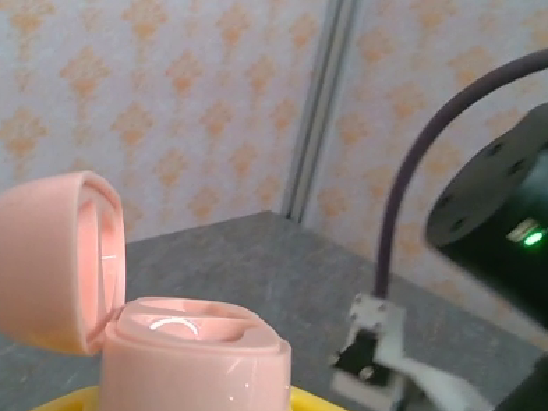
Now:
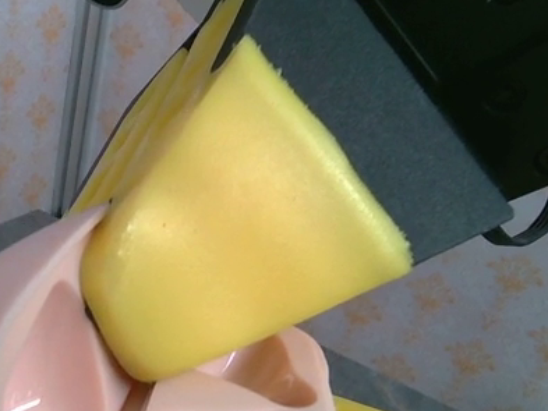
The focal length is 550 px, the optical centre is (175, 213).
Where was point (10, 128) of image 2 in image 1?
[255, 127]
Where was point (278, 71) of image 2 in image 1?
out of view
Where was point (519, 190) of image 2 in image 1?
moved
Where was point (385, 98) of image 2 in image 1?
out of view
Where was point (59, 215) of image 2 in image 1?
[289, 217]
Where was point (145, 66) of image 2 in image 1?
[392, 70]
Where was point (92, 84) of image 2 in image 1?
[334, 90]
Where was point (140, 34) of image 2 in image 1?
[388, 38]
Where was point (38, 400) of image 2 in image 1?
out of view
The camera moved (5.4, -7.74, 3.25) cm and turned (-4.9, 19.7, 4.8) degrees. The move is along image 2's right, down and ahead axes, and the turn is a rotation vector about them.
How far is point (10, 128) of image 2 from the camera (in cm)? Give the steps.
In image 1: (255, 127)
Lens distortion: small
Corrected for the turn = (255, 127) rotated by (4.9, -19.7, -4.8) degrees = (54, 78)
Shift in y = 78 − 128 = -50 px
Pixels from centre = 78 − 213 = -135 px
Depth = (focal length × move down − pixels from centre × move ahead) / shift = (550 × (-7.74) − (-135) × 3.25) / (-50) = (-4257 − (-438.75)) / (-50) = -3818.25 / (-50) = 76.4 cm
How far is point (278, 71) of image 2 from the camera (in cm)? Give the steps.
In image 1: out of view, so can't triangulate
Depth ≈ 6.5 cm
